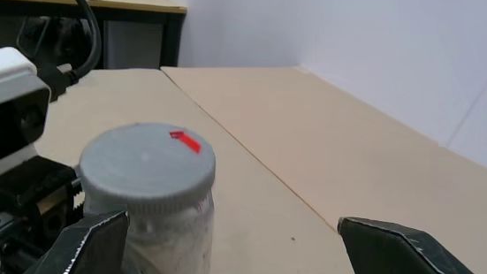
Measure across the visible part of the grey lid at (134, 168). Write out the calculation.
Real size ≈ 5.4 cm
Edges: (79, 168), (214, 168)
Apparent size = 214 − 79 = 135 px
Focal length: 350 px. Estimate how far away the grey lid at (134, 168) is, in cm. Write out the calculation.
Distance = focal length × real size ÷ apparent size = 350 × 5.4 ÷ 135 = 14.0 cm
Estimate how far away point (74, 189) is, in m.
0.19
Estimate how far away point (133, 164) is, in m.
0.14
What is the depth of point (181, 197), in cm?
12.9
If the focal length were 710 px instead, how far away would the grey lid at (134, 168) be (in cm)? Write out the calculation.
Distance = focal length × real size ÷ apparent size = 710 × 5.4 ÷ 135 = 28.4 cm
